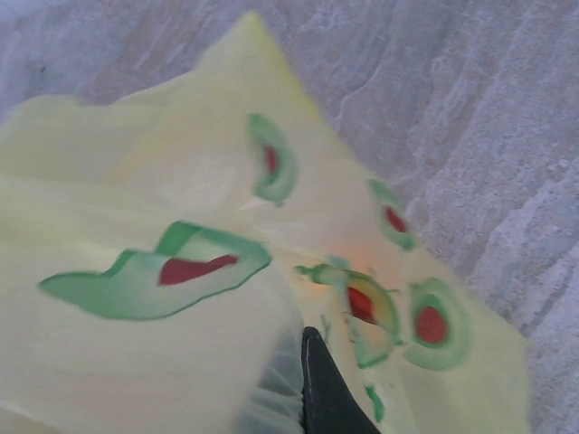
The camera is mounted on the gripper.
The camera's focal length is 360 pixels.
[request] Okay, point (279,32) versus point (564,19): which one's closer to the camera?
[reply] point (564,19)
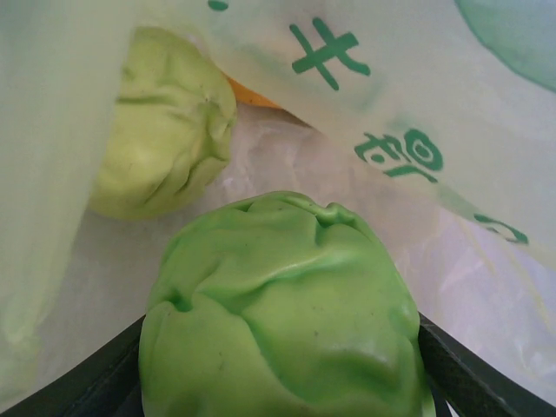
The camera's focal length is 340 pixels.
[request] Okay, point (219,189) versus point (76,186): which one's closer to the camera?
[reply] point (76,186)
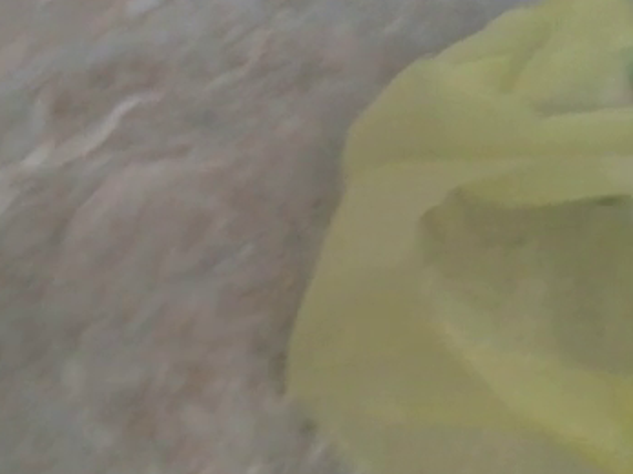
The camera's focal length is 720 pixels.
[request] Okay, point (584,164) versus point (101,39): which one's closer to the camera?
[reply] point (584,164)
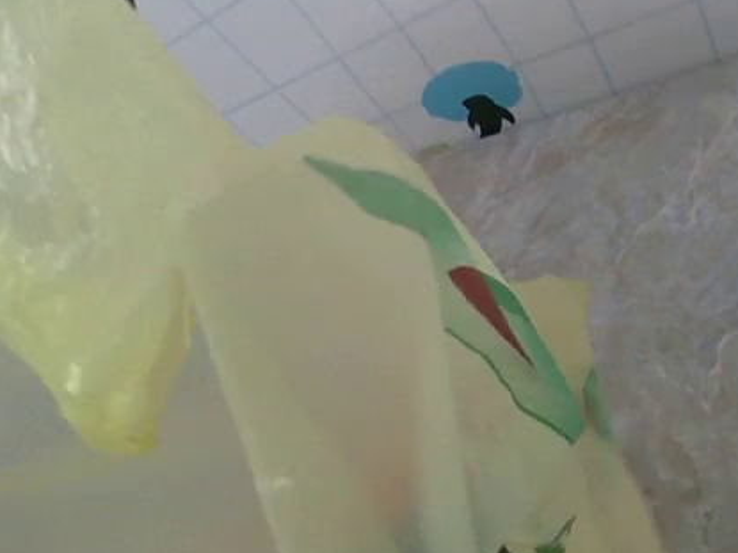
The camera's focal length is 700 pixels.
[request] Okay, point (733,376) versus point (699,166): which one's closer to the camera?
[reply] point (733,376)
